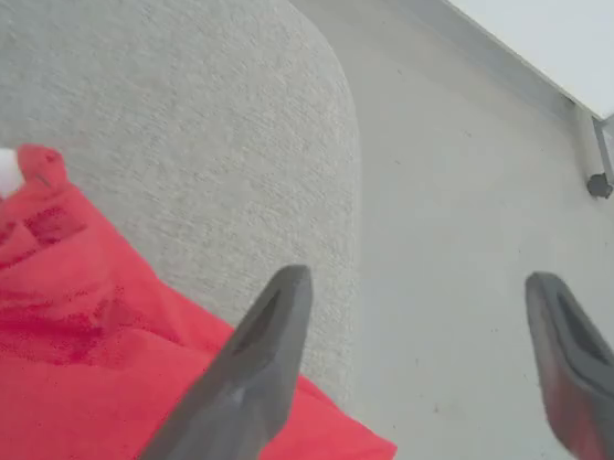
[request] How far apart, point to point, are the spot at pixel (553, 204) and the garment at (22, 333)?
1: 94.6 inches
2: 21.0 inches
3: 44.6 inches
4: 9.9 inches
[reply] 3
[request] what is distance of the garment at (22, 333) to the camera
1: 4.3 inches
2: 6.2 inches
3: 2.9 inches
[reply] 2
[request] Please determine whether the floor at (463, 168) is closer to the camera than the spot at pixel (484, 435).
1: Yes
2: No
[reply] 2
[request] Is the spot at pixel (451, 53) in front of the spot at pixel (454, 327), as seen from the camera?
1: No
2: Yes
[reply] 1
